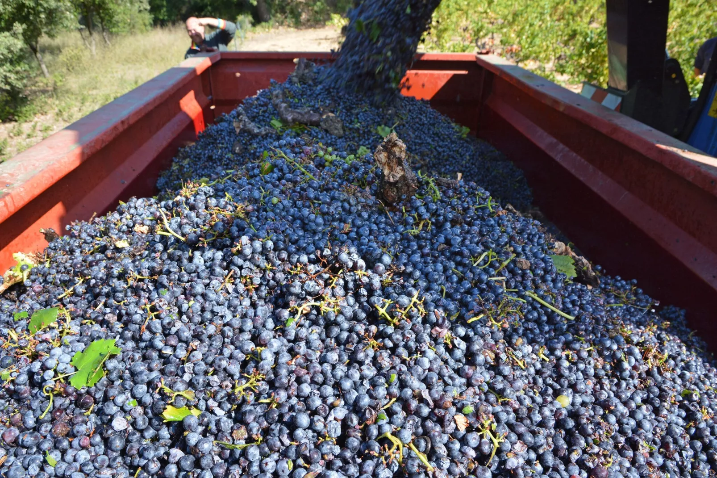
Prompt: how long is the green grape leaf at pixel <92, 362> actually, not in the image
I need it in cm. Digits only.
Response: 8.7

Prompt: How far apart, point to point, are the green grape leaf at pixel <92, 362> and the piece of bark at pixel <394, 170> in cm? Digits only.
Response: 58.3

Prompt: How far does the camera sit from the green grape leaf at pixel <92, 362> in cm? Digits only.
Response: 73.2

